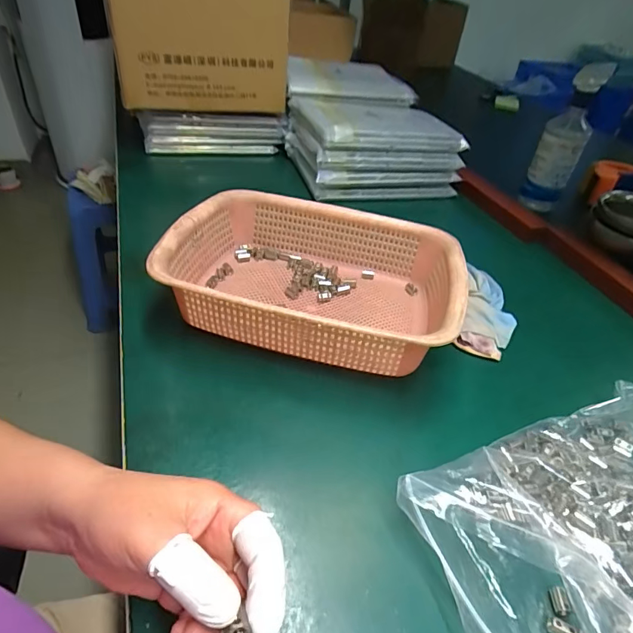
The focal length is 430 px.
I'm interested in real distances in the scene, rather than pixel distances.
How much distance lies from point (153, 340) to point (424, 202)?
0.530 m

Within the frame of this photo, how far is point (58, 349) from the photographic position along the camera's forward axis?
232.9 centimetres

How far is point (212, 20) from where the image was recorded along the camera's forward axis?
580 mm

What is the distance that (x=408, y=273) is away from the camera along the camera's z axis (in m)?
0.534

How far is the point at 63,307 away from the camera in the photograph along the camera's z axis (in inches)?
90.61

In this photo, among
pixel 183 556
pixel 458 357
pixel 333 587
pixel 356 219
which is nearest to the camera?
pixel 183 556

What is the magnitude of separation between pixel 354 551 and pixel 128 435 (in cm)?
19.3

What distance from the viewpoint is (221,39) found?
25.13 inches

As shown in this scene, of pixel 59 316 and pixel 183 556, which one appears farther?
pixel 59 316

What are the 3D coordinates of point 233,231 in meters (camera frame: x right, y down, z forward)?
(-0.107, -0.109, 0.554)

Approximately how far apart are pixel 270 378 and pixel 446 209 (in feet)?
1.689

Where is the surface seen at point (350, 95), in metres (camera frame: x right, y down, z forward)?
(0.060, -0.389, 0.773)

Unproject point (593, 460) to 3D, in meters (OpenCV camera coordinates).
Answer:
(0.224, 0.117, 0.347)

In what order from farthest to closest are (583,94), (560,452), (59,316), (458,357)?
(59,316), (583,94), (458,357), (560,452)

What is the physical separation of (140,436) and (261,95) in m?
0.633

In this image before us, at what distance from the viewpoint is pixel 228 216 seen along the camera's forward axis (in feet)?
1.740

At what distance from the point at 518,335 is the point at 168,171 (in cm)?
69.4

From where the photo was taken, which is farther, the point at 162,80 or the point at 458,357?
the point at 162,80

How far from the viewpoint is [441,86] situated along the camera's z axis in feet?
4.718

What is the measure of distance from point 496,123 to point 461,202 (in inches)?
29.80

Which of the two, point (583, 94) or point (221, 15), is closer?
point (221, 15)

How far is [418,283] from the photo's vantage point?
1.709 feet

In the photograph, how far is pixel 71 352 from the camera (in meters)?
2.294
